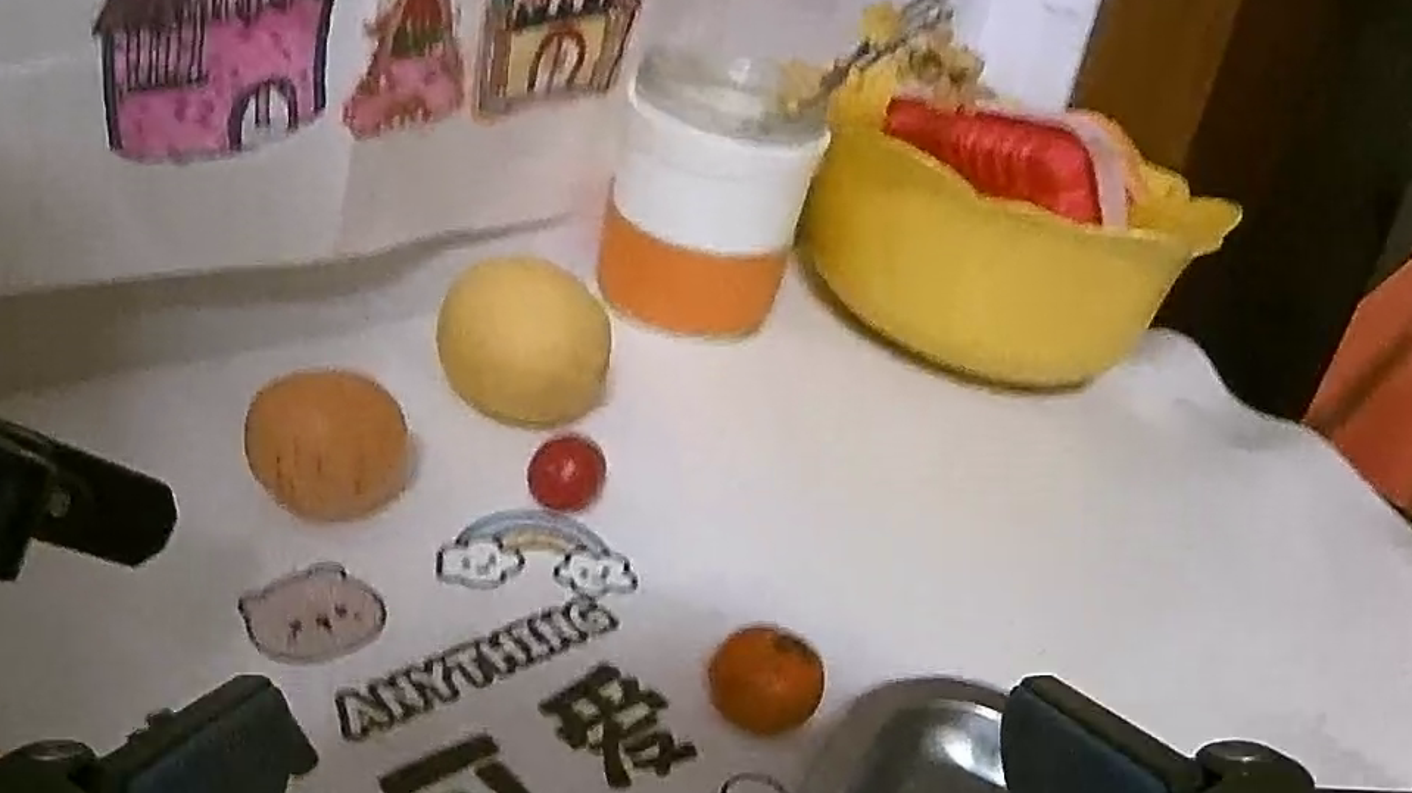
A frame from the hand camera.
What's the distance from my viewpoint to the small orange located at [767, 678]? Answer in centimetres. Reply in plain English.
Along the camera's viewing axis, the small orange located at [767, 678] is 27.6 cm out.
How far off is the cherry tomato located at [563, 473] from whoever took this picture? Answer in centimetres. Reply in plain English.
The cherry tomato located at [563, 473] sits 33.9 cm from the camera.
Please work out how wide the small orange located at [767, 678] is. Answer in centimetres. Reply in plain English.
The small orange located at [767, 678] is roughly 3.0 cm across.
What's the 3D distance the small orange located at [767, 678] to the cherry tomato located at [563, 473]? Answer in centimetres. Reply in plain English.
Straight-line distance, the small orange located at [767, 678] to the cherry tomato located at [563, 473]: 9.8 cm.
